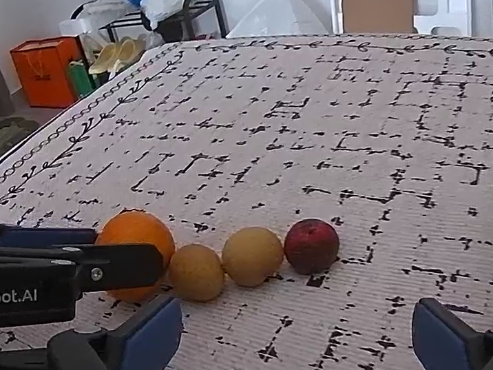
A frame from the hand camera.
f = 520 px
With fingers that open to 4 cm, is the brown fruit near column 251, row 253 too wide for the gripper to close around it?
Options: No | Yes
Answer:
No
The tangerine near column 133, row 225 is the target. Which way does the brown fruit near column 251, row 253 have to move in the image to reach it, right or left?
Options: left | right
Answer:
left
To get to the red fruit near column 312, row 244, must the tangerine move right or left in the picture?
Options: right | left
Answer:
right
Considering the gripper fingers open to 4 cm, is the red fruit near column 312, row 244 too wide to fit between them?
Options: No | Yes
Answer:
No
